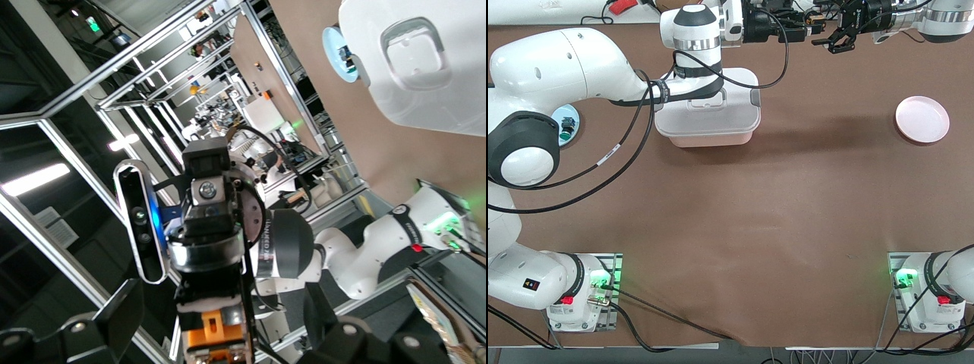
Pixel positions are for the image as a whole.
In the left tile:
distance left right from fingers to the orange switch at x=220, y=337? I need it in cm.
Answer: 0.8 cm left
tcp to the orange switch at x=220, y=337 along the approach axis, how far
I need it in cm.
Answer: around 7.6 cm
